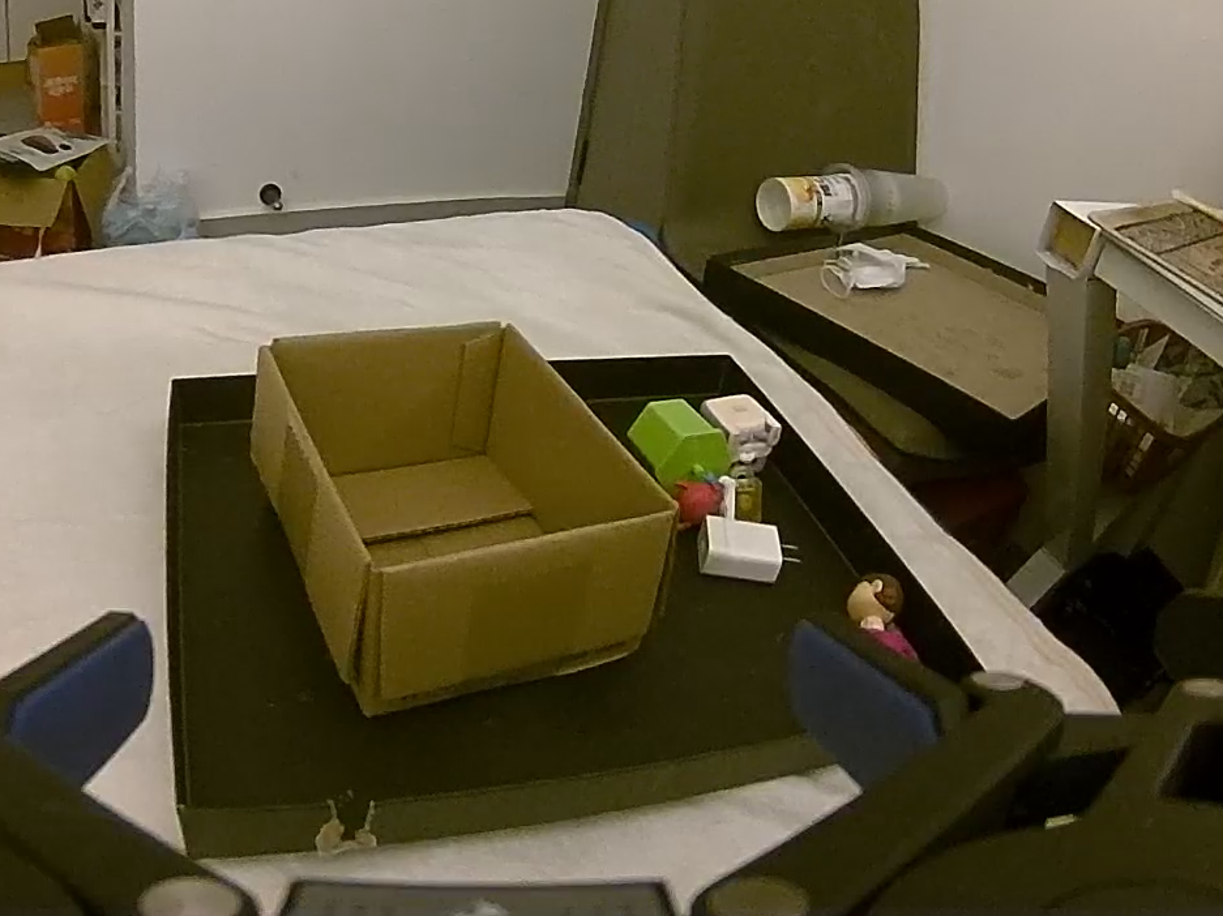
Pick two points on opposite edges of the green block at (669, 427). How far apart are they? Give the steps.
True size ≈ 5.2 cm
Edges: (652, 403), (702, 472)
Apparent size = √((702 − 652)² + (472 − 403)²) = 85 px
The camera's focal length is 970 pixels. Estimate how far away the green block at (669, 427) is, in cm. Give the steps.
Distance from the camera = focal length × true size / apparent size = 970 × 5.2 / 85 = 59.3 cm
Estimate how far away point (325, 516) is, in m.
0.406
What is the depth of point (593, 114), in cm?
178.3
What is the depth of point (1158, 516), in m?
0.767
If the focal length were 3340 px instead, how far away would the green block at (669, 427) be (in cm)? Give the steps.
Distance from the camera = focal length × true size / apparent size = 3340 × 5.2 / 85 = 204.3 cm
